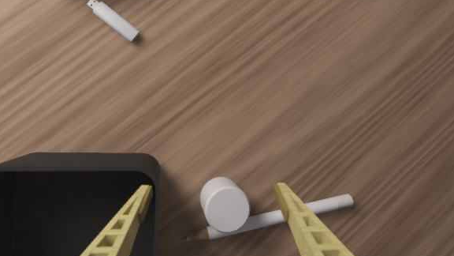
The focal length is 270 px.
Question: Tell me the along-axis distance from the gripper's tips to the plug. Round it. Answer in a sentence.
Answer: Ignoring sideways offset, the plug is ahead of the fingertips along the gripper's pointing direction by 8 centimeters.

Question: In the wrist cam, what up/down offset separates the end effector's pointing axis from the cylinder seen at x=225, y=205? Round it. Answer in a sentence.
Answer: Seen from the wrist camera, the cylinder seen at x=225, y=205 sits off the gripper axis vertically, at 4 centimeters down.

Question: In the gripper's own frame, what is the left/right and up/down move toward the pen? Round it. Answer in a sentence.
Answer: Pointing the fingers straight at the pen calls for a shift of 5 centimeters right and 6 centimeters down.

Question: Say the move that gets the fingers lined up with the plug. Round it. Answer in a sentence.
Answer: To point right at the plug, I need to shift 8 centimeters left and 9 centimeters up.

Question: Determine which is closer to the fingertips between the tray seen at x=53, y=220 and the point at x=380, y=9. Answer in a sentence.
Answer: Of the tray and the point at x=380, y=9, the one with less distance to the fingertips is the tray.

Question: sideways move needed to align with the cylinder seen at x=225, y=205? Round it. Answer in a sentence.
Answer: Measured left/right from the fingertips, the cylinder seen at x=225, y=205 sits 1 centimeter right.

